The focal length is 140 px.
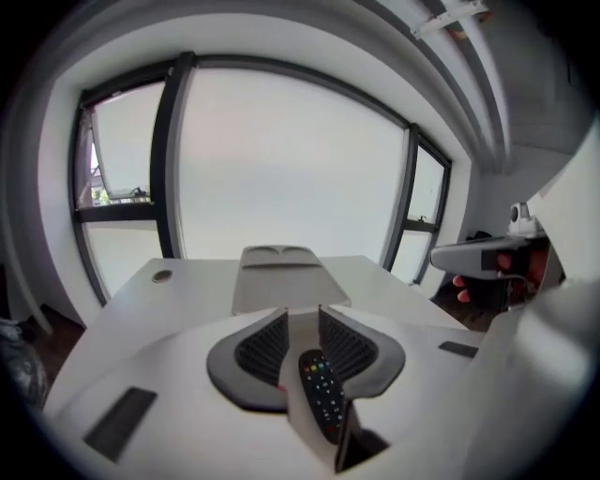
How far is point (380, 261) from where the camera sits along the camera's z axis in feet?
4.067

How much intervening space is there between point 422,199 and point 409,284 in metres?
1.178

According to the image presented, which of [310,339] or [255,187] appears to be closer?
[310,339]

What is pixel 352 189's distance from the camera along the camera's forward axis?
2.985 ft

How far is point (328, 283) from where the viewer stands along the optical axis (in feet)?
0.890

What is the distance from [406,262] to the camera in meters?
1.399

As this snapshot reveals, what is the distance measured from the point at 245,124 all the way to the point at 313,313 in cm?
88.3

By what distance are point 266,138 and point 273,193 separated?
310mm

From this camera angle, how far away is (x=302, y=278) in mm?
276

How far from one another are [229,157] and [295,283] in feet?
2.423

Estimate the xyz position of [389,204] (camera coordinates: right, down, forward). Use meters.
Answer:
(0.741, -0.289, 1.060)

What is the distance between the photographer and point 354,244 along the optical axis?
1.073 meters

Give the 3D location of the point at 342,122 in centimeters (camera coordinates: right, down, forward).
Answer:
(26.4, -74.9, 73.4)

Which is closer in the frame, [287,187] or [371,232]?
[287,187]

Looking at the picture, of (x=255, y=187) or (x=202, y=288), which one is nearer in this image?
(x=202, y=288)

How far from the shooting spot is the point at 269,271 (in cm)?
28.6

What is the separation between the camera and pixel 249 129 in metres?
0.616
